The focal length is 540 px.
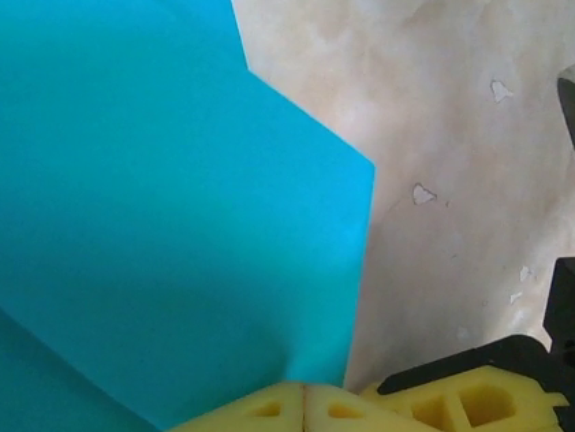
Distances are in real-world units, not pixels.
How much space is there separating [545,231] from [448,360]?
113 mm

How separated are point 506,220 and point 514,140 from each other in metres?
0.028

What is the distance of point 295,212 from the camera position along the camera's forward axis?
86 mm

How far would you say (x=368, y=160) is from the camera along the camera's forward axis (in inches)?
4.56

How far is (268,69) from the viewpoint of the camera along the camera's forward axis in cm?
10.2

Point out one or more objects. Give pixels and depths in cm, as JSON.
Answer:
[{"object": "paper plane", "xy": [77, 156], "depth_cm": 6.5}]

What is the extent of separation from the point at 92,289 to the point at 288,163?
0.035 metres

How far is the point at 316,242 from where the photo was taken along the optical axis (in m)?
0.090

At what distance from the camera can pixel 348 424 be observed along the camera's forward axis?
0.075 metres

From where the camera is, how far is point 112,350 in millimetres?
73

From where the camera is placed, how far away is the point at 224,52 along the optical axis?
79 millimetres

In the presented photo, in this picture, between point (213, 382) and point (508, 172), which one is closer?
point (213, 382)

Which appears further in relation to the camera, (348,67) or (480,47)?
(480,47)

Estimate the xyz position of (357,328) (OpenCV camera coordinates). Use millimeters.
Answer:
(17, 28, 132)

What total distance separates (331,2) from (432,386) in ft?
0.282

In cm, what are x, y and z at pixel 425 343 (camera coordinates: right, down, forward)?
(4.0, 3.7, 15.6)

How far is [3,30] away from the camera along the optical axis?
59mm

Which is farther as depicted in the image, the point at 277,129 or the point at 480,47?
the point at 480,47
